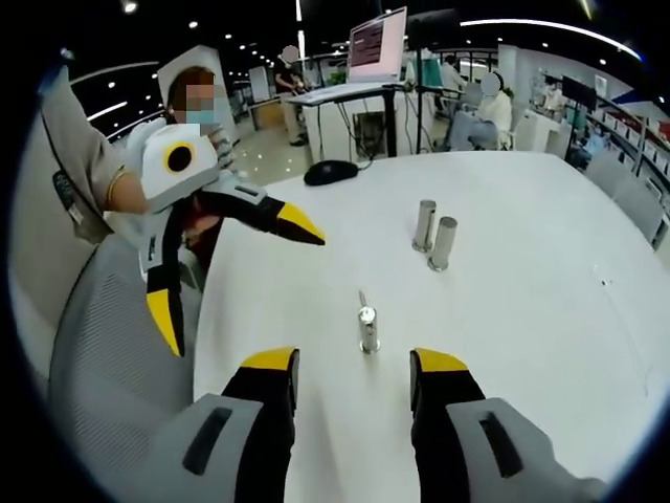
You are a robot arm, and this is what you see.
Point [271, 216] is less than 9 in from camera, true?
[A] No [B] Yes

B

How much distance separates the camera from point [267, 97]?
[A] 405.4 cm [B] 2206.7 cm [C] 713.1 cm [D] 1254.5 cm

A

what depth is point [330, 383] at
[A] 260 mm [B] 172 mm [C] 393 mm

B

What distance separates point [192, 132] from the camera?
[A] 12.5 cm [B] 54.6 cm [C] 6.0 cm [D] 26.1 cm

A

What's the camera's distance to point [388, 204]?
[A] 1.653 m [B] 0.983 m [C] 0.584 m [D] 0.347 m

D

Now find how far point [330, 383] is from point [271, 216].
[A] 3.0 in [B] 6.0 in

B

